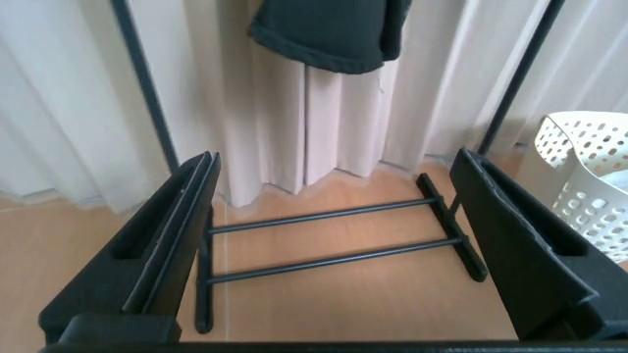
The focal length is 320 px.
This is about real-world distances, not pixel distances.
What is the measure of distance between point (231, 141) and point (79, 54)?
0.415m

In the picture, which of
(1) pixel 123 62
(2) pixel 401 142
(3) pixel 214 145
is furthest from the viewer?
(2) pixel 401 142

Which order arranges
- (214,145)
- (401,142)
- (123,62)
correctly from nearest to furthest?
(123,62) → (214,145) → (401,142)

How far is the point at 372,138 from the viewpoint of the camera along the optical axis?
1080 mm

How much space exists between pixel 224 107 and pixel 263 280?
502 millimetres

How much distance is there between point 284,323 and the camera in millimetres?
834

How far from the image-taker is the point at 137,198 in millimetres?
1100

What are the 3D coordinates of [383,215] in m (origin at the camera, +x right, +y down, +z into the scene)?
(0.257, 0.126, 1.115)

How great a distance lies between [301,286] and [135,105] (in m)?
0.680

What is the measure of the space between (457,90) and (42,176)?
4.667 ft

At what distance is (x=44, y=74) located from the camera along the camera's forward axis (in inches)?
30.45

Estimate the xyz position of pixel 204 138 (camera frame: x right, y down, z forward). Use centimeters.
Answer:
(-32.1, -12.4, 98.6)

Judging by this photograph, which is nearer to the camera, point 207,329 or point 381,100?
point 207,329

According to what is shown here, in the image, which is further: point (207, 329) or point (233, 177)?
point (233, 177)

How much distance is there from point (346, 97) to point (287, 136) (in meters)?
0.226

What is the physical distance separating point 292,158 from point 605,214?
0.839 meters

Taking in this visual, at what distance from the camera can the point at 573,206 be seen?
815 mm

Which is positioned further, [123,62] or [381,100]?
[381,100]

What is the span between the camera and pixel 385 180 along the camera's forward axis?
49.34 inches

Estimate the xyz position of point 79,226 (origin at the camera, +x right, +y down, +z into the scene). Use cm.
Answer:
(-78.1, 16.0, 108.7)

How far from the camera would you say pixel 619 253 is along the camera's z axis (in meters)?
0.837

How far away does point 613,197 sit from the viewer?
730 millimetres

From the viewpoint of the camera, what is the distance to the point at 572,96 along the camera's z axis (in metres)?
1.169
